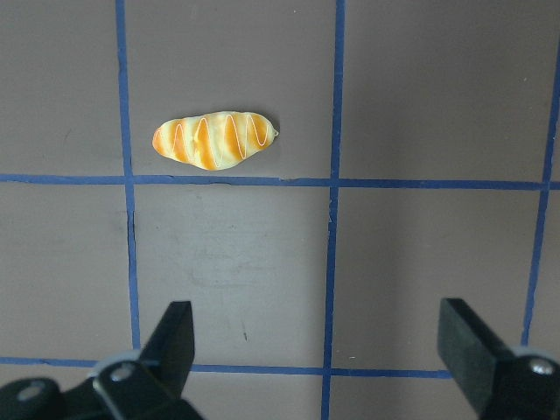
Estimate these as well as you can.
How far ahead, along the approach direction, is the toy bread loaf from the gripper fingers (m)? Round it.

about 0.29 meters

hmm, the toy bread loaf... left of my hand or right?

left

